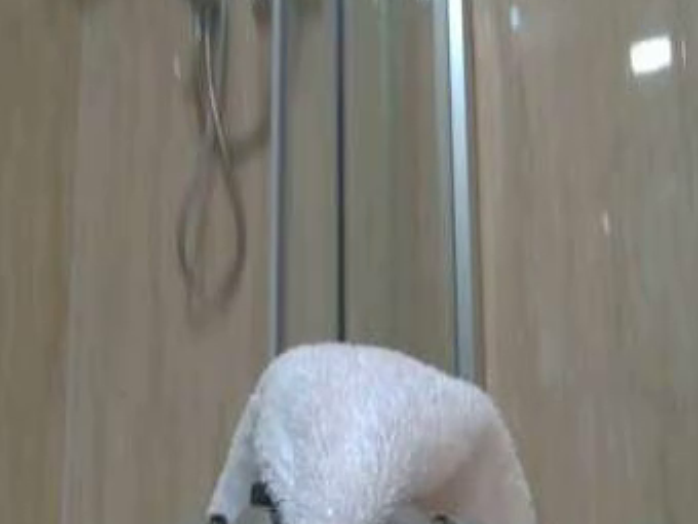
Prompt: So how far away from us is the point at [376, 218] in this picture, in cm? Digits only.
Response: 110.1

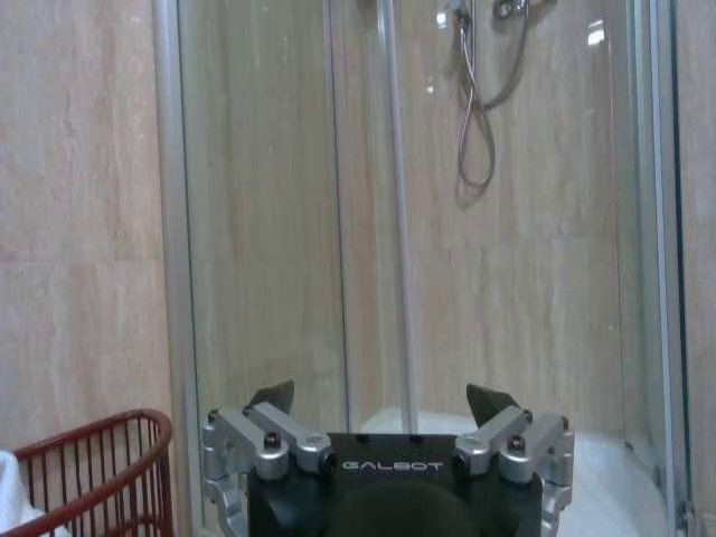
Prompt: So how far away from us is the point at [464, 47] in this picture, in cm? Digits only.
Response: 123.6

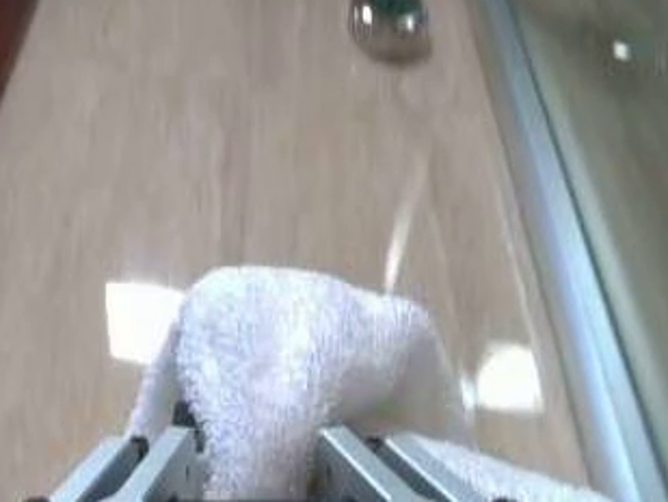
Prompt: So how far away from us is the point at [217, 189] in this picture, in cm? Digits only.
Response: 64.1

